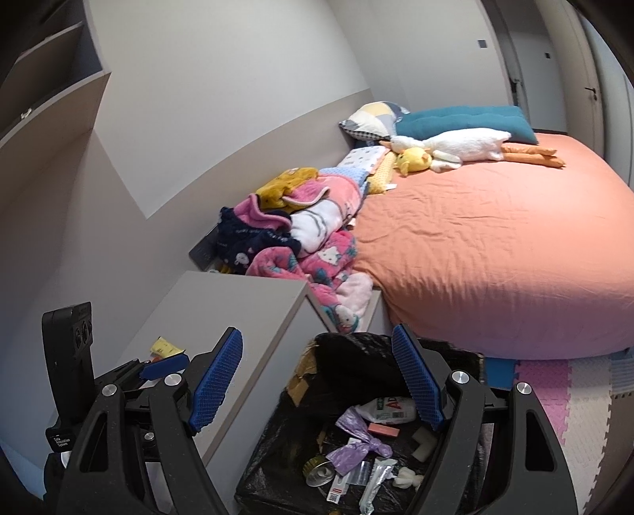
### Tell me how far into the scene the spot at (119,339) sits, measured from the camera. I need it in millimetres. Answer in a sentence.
The spot at (119,339) sits 513 millimetres from the camera.

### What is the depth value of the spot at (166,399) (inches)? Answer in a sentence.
From where the picture was taken, the spot at (166,399) is about 2.4 inches away.

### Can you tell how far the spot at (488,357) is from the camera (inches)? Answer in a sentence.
The spot at (488,357) appears at a camera distance of 27.2 inches.

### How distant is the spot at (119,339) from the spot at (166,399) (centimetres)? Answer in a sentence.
Between the spot at (166,399) and the spot at (119,339), the distance is 71.5 centimetres.

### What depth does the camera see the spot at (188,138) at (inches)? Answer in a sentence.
Measured from the camera, the spot at (188,138) is 26.6 inches away.

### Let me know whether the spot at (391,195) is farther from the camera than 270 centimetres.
nope

